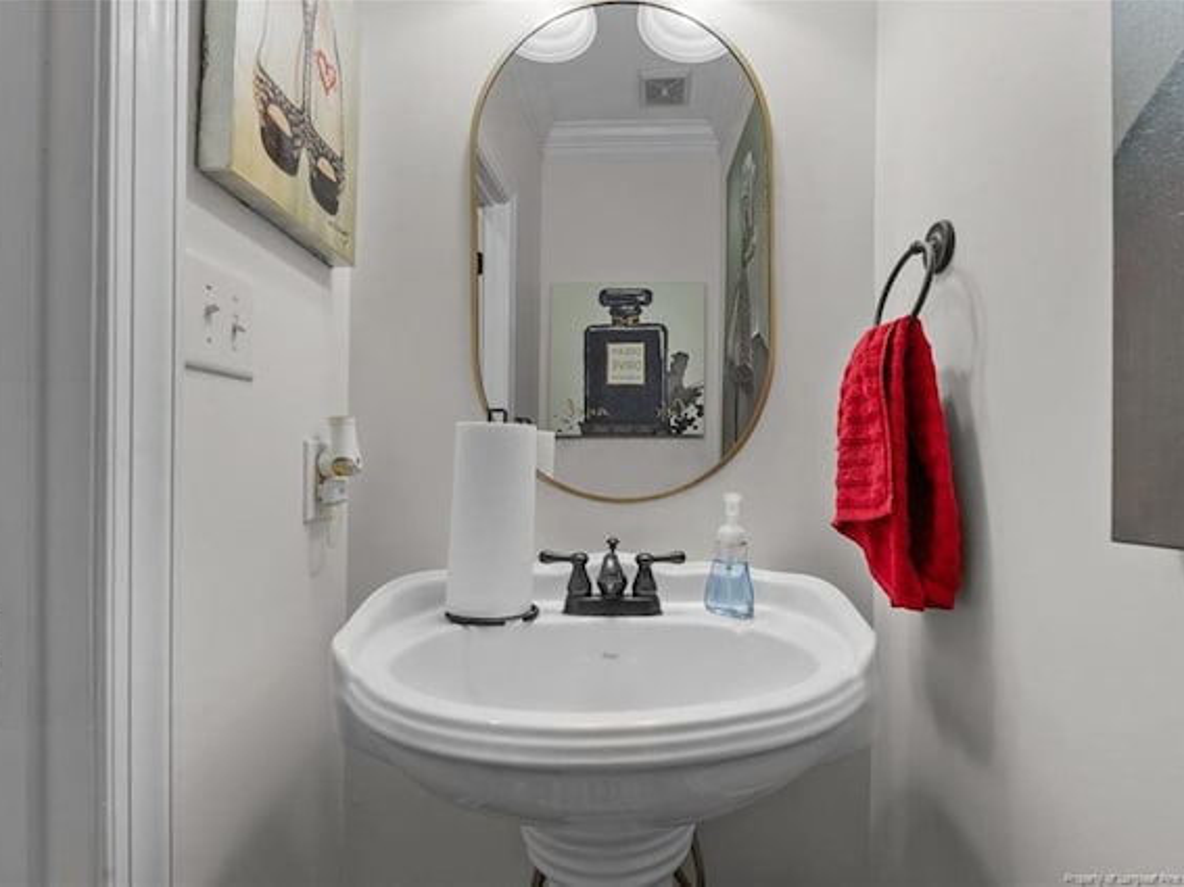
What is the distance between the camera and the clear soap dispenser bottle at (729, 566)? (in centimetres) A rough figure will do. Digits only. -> 108
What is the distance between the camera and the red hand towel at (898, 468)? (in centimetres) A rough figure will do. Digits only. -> 94
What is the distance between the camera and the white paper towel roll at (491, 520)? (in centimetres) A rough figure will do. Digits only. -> 99
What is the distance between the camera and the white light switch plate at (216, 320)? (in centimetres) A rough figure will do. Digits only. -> 84
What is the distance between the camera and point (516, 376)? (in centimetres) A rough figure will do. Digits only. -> 120
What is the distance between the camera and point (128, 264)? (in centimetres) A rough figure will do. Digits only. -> 72
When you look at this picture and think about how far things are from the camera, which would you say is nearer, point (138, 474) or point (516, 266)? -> point (138, 474)
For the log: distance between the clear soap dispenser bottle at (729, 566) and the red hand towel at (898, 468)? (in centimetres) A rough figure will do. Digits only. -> 28
